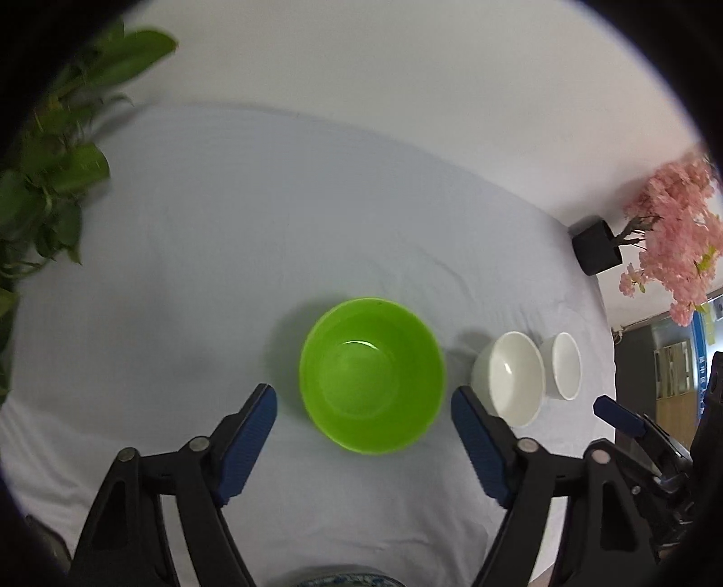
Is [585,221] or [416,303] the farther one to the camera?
[585,221]

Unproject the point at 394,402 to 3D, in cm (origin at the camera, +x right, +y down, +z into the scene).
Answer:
(3.0, 8.3, 24.1)

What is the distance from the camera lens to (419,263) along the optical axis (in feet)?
0.99

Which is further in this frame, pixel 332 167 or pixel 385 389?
pixel 332 167

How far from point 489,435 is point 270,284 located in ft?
0.68

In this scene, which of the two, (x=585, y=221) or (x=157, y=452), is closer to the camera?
(x=157, y=452)

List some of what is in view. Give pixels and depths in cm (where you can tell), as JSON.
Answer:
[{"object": "larger white bowl", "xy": [509, 378], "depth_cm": 31.0}, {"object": "black pot", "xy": [597, 246]}, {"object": "pink blossom tree", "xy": [673, 225]}, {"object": "leafy green plant", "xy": [50, 180]}, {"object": "smaller white bowl", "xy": [563, 365], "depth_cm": 32.7}, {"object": "green plastic bowl", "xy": [372, 375], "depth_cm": 24.4}]

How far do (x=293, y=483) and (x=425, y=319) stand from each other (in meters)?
0.20

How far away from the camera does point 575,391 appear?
0.30 meters

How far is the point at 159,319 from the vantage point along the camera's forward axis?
0.613 ft

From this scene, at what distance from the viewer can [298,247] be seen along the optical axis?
252mm

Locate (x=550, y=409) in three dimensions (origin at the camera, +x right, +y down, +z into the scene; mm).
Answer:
(287, 151, 331)

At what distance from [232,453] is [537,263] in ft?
1.64

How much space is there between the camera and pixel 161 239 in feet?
0.66

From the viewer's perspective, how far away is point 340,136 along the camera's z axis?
1.035ft

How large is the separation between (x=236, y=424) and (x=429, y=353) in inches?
7.12

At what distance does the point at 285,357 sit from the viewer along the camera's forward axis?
0.22 meters

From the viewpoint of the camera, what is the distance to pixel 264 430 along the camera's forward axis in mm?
97
